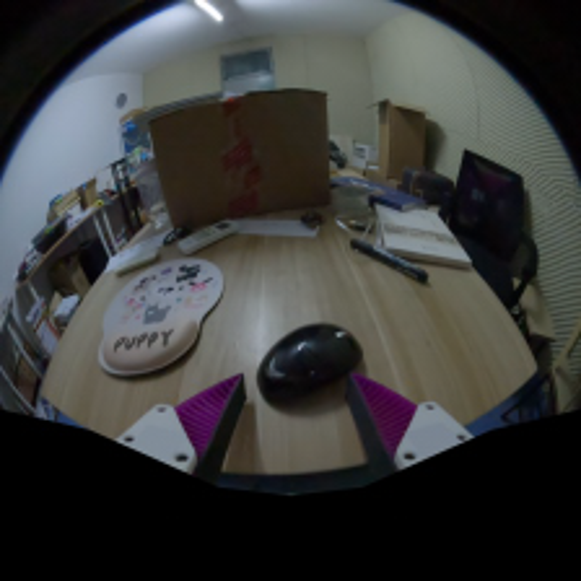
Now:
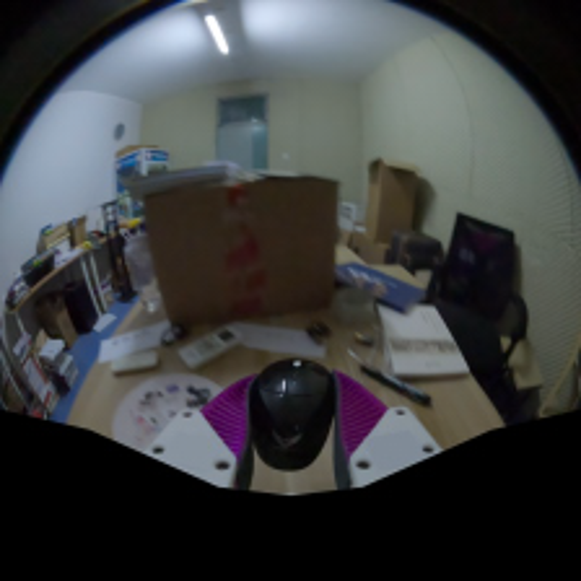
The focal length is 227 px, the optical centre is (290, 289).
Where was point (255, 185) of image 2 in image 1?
[245, 98]
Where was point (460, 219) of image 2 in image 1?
[467, 155]
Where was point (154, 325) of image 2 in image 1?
[159, 234]
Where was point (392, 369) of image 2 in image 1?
[384, 245]
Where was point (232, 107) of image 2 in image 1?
[235, 63]
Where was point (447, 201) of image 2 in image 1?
[457, 143]
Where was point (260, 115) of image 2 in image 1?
[266, 67]
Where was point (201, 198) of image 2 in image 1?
[199, 113]
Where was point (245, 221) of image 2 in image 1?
[239, 126]
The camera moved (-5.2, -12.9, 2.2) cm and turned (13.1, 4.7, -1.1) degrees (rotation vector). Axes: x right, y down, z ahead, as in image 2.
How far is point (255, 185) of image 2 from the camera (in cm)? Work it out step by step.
Same point in image 1: (245, 98)
Lens distortion: too large to triangulate
Depth by eye ≈ 40.7 cm
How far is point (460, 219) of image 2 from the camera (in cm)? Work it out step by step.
Same point in image 1: (467, 155)
Lens distortion: too large to triangulate
Depth by eye ≈ 104.0 cm
